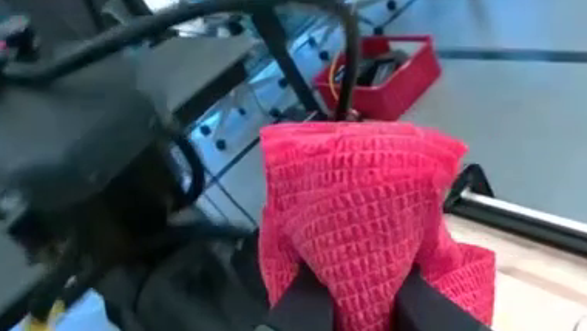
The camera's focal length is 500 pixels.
the bunched bandage at x=360, y=280 → the red bandage at x=359, y=218 length (cm): 1
depth to the bunched bandage at x=360, y=280 (cm): 8
pixel x=229, y=146/the crumpled wad at x=366, y=170 farther from lens: pixel x=229, y=146
